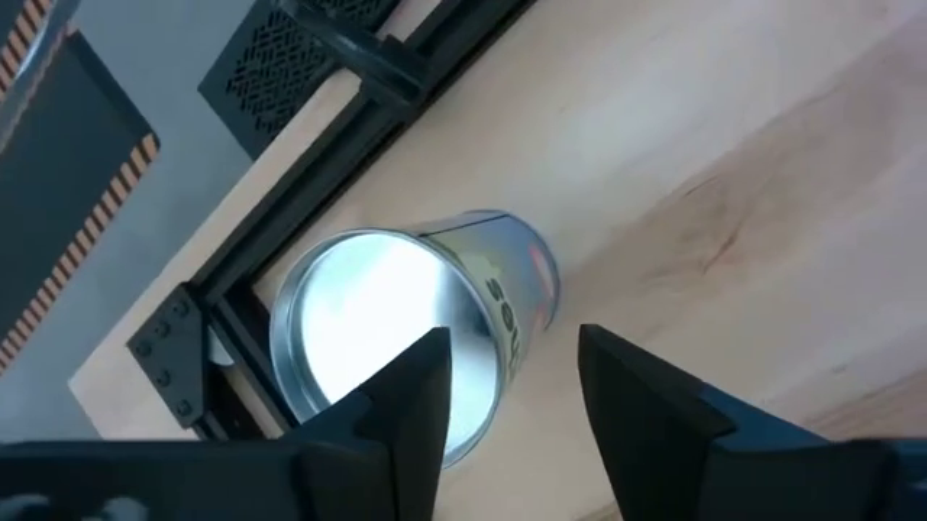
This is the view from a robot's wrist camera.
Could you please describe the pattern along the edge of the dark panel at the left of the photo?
Diagonal stripes
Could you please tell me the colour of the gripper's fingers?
Black
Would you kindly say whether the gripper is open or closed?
The gripper is open.
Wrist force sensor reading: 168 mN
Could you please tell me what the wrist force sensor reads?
168 mN
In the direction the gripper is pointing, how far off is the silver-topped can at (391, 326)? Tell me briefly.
1.7 centimeters forward.
